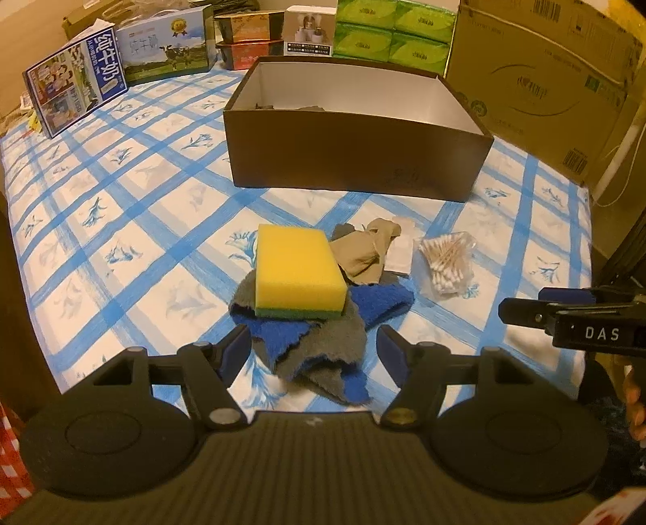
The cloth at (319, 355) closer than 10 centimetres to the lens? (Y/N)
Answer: N
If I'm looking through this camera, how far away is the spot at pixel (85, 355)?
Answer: 24.3 centimetres
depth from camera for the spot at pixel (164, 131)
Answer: 49.9 centimetres
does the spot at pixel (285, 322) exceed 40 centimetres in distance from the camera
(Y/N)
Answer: N
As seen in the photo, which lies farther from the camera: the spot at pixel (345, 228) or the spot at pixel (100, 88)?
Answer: the spot at pixel (100, 88)
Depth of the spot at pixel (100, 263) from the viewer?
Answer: 31.2 centimetres
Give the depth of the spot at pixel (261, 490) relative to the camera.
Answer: 3.9 centimetres
